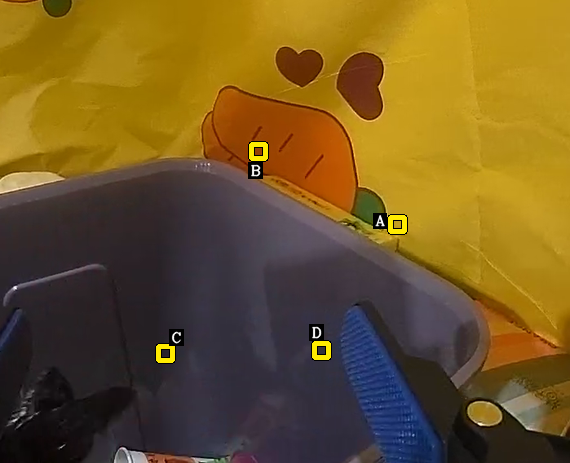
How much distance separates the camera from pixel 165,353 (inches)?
14.5
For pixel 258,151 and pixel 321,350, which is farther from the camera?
pixel 258,151
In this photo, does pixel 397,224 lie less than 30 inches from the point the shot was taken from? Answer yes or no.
Yes
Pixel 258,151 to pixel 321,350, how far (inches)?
8.4
